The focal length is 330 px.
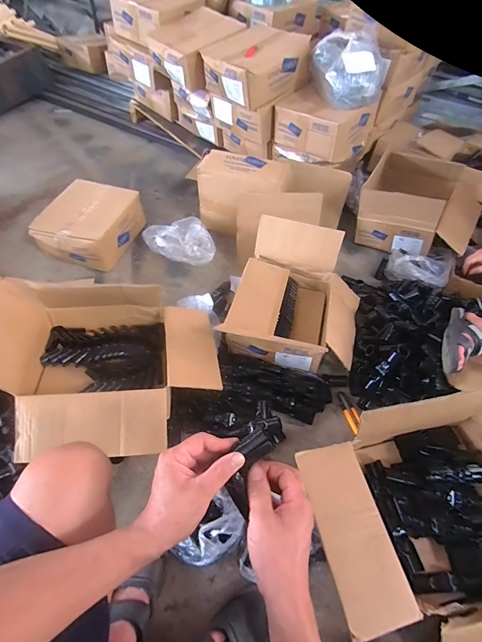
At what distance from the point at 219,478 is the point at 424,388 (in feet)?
2.323

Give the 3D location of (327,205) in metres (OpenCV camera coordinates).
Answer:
(0.347, -0.462, 1.324)

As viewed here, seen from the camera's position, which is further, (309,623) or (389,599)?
(389,599)

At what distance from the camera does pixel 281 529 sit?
348 millimetres

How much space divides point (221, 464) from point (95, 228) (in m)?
1.018

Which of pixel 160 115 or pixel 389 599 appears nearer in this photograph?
pixel 389 599

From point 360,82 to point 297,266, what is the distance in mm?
710

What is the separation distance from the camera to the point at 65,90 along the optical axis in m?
2.145

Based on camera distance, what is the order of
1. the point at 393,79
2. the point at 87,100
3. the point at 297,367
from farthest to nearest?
the point at 87,100, the point at 393,79, the point at 297,367

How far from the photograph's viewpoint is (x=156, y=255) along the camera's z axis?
1252 mm

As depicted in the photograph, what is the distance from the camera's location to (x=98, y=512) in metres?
0.415

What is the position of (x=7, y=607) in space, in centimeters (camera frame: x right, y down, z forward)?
(-21.8, 26.7, 30.9)

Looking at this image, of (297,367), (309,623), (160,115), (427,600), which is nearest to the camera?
(309,623)

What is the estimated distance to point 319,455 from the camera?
0.705 m

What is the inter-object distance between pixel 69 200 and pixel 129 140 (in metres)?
0.850

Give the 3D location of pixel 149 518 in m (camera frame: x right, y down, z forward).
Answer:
(-0.103, 0.220, 0.370)

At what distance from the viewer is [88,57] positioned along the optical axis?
6.991 feet

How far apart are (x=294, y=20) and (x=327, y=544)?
2144 mm

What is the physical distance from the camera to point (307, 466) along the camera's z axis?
68.3 centimetres

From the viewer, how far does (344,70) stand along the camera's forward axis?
1.167 m

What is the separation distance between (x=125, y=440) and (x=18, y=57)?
2492 millimetres

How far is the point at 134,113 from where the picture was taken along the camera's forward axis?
1751 mm

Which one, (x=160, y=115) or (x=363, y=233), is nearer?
(x=363, y=233)
